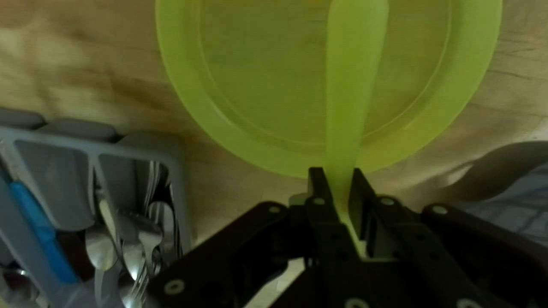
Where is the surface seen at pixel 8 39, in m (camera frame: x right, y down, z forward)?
(-0.191, -0.082, 0.224)

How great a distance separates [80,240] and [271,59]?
0.30m

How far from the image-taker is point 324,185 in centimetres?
14.4

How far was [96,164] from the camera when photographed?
22.7 centimetres

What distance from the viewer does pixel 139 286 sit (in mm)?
351

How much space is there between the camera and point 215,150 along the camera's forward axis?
0.854ft

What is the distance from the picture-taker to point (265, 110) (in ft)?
0.75

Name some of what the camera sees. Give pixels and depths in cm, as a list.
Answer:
- yellow utensil (358, 77): 13.1 cm
- yellow plate (257, 85): 21.8 cm

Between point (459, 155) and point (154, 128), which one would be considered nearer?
point (459, 155)

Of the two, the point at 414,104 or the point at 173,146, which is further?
the point at 173,146

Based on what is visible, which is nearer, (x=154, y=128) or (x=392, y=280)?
(x=392, y=280)

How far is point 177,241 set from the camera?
0.29 meters

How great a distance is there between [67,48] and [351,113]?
0.677 feet

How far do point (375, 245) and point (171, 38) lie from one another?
162 mm

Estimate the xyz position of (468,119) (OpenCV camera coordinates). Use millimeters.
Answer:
(129, -25, 212)

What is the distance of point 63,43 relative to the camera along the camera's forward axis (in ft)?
0.72

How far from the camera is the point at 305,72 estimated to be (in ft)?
0.68

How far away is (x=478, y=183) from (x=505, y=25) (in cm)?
12.0
